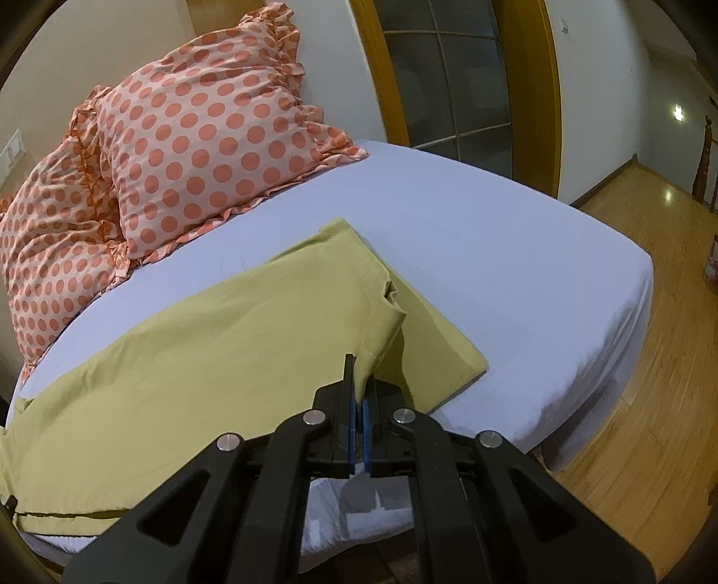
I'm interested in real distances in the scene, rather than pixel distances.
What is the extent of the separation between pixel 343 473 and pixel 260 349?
4.55 inches

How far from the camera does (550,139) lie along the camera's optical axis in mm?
912

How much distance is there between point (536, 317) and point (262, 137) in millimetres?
391

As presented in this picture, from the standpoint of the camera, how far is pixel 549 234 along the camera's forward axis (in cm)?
17.3

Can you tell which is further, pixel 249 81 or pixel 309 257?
pixel 249 81

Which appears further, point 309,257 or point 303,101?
point 303,101

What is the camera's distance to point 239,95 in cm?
30.7

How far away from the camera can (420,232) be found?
213 mm

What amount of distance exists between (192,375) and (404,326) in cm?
14.1

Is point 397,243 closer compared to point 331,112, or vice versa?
point 397,243

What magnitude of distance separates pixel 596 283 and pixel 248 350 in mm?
232

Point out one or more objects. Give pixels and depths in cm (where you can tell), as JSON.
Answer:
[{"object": "pale blue sheet", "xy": [516, 251], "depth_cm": 16.9}, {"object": "wooden floor", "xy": [651, 382]}]

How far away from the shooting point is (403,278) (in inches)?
6.92

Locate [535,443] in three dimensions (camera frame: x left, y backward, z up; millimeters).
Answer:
(-89, -103, -74)

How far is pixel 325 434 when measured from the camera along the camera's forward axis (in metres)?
0.074

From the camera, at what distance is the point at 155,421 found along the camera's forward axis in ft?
0.440

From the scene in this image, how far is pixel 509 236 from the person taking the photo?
183mm

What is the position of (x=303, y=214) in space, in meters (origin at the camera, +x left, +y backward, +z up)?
(0.062, -0.297, 0.089)
